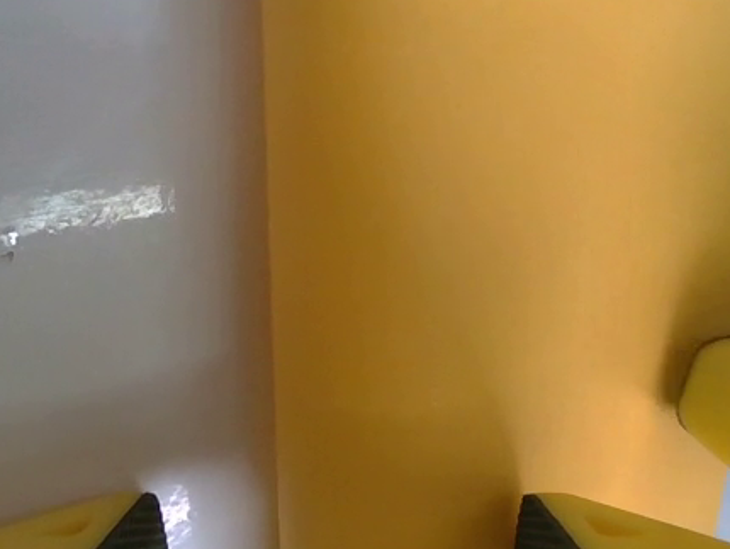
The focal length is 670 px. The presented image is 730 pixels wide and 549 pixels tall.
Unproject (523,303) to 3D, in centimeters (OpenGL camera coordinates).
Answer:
(2.1, -0.4, -8.9)

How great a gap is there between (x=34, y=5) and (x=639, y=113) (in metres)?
0.079

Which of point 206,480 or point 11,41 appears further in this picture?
point 206,480

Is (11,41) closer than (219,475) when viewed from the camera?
Yes

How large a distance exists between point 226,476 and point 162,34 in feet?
0.206

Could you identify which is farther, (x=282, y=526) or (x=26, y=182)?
(x=282, y=526)

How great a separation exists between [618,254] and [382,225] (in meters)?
0.041

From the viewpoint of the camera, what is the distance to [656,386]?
0.110 m

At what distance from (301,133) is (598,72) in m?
0.041

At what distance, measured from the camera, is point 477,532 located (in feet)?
0.302

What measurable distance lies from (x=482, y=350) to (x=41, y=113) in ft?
0.200

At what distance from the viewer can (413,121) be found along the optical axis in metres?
0.076

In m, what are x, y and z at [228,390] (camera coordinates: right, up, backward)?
(-0.020, -0.017, -0.097)

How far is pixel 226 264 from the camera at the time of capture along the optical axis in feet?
0.309

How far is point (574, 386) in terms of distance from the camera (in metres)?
0.098

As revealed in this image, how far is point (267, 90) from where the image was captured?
83 mm

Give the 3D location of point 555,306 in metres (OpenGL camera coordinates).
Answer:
(0.026, -0.004, -0.093)

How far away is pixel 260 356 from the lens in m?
0.100

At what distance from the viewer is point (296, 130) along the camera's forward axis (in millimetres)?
78

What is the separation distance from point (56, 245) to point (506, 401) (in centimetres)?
6.1

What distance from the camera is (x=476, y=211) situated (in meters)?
0.082
